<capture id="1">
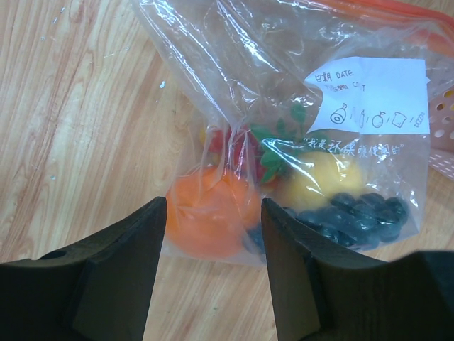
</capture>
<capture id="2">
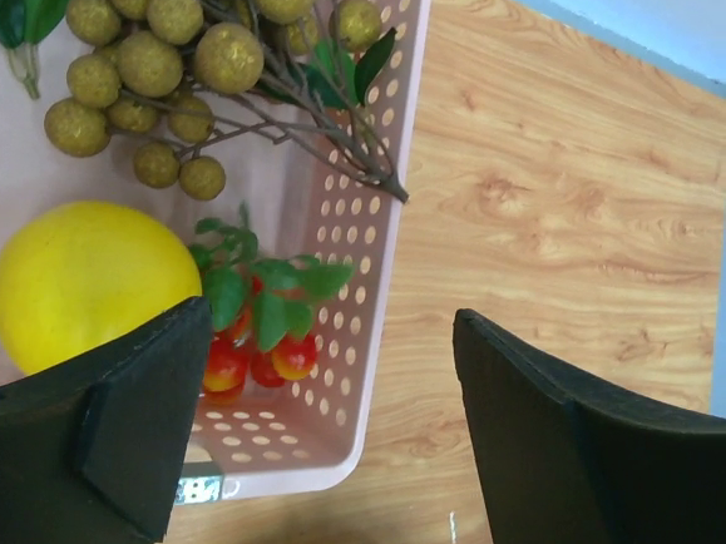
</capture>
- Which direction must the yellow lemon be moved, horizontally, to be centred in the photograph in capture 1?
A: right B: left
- B: left
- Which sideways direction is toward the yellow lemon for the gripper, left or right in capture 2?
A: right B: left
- B: left
